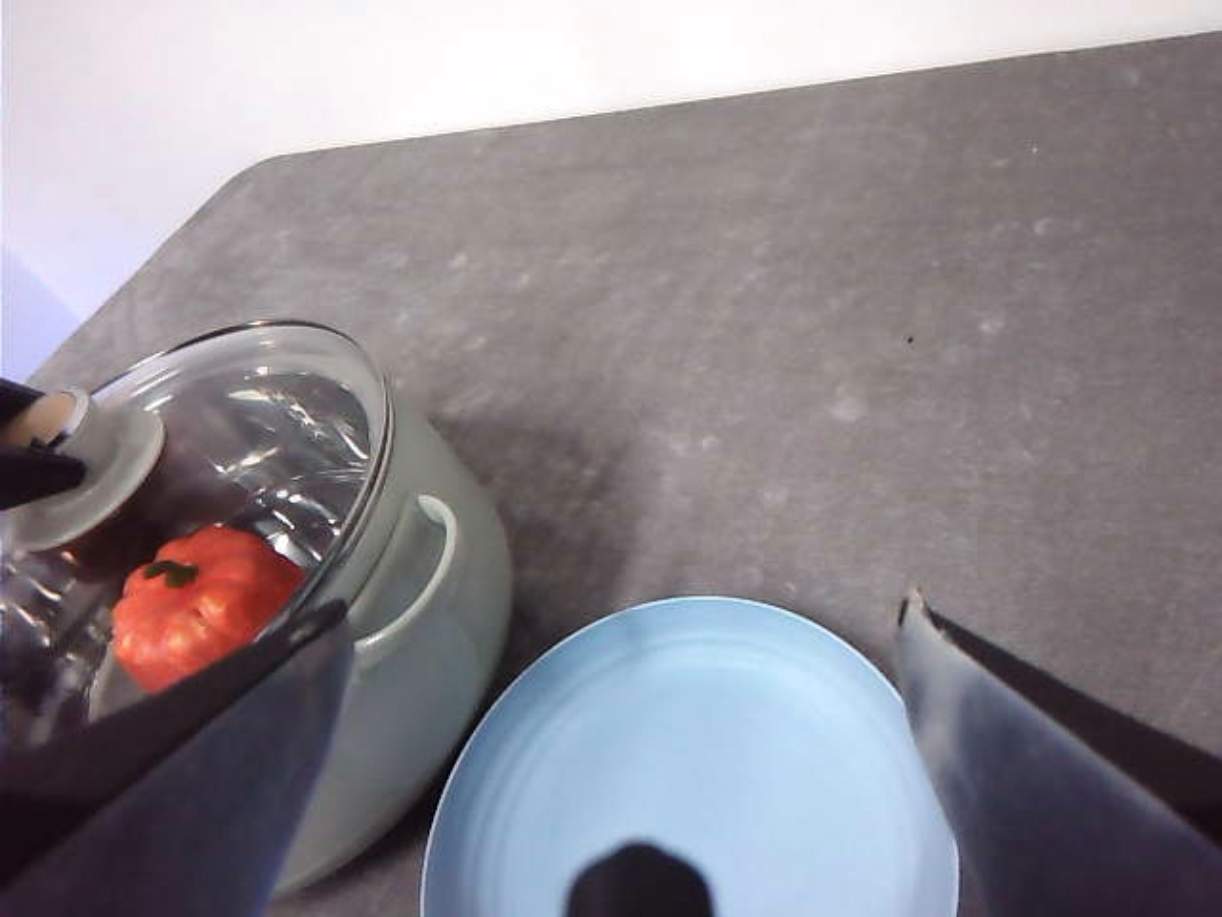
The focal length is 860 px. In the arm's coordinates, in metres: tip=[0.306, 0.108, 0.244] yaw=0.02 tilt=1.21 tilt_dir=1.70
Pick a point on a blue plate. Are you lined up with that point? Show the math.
Blue plate: pixel (711, 730)
Where the gripper would land, going straight down: below the image
Offset right in the image ≈ -0.026 m
Offset up in the image ≈ 0.104 m
Image right, in the arm's axes = (cos(yaw), sin(yaw)) = (cos(0.02), sin(0.02)) = (1.000, 0.020)
Image up, in the arm's axes = (-sin(yaw), cos(yaw)) = (-0.020, 1.000)
Move = offset right * image right + offset up * image up = -0.026 * (1.000, 0.020) + 0.104 * (-0.020, 1.000) = (-0.028, 0.103) m
New position = tip + move = (0.306, 0.108) + (-0.028, 0.103) = (0.278, 0.211) m
Length of the move = sqrt((-0.028)^2 + 0.103^2) = 0.107 m
Lined up (within 0.02 m)? 0.107 >= 0.02, so no
